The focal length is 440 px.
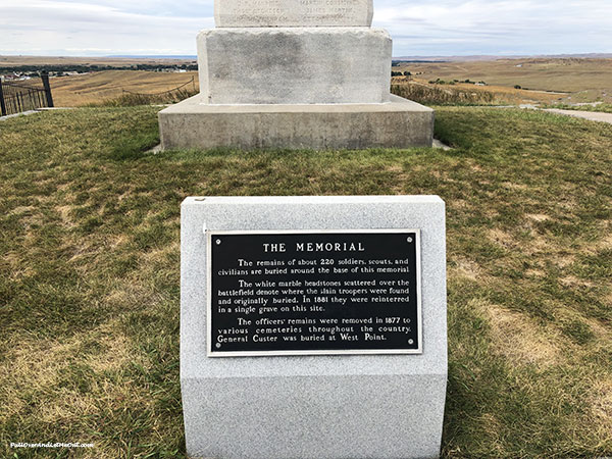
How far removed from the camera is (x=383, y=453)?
225 cm

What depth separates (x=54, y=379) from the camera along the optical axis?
8.59 feet

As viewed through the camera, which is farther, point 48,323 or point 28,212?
point 28,212

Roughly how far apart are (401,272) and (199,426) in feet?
4.08

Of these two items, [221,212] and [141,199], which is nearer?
[221,212]

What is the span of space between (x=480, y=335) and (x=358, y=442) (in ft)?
4.31

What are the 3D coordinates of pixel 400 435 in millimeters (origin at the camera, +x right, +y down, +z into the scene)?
(475, 1034, 2221)

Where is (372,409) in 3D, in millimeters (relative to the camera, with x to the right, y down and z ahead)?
(330, 890, 2182)

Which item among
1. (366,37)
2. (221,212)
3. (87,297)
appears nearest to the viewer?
(221,212)

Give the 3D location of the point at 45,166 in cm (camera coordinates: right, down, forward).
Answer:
(-375, -90, 636)

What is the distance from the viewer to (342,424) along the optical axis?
7.23 feet

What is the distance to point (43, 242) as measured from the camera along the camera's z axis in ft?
14.3

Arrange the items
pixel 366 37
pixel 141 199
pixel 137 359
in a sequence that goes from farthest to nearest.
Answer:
pixel 366 37, pixel 141 199, pixel 137 359

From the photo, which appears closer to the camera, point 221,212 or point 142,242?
point 221,212

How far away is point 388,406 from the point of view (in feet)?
7.13

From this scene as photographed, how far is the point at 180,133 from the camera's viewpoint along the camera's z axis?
6570 millimetres

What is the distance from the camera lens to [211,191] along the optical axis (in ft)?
17.3

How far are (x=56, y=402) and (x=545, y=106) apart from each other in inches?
629

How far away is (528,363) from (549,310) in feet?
2.39

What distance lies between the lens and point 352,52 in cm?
689

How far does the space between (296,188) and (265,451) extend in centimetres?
348

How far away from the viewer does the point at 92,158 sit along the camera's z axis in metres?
6.61

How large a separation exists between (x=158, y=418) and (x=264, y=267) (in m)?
1.06
